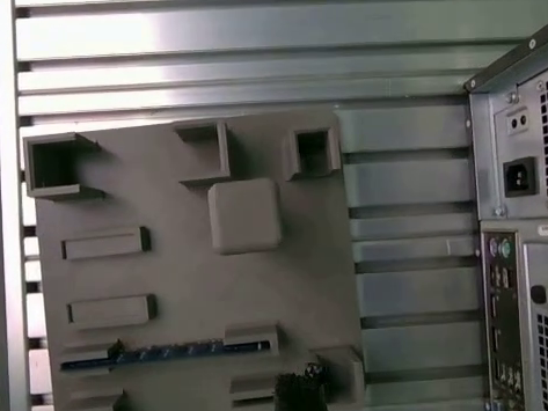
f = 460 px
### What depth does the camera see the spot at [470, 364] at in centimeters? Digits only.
32.8

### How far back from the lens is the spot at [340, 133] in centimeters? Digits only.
33.2

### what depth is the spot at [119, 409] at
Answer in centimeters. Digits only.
30.2

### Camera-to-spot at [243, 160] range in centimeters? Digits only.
32.2

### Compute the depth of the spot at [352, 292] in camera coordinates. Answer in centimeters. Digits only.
32.1

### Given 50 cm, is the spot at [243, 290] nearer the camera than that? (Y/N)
Y

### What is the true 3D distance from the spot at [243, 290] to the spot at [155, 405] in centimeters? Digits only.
10.0

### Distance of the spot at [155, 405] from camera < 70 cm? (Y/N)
Y

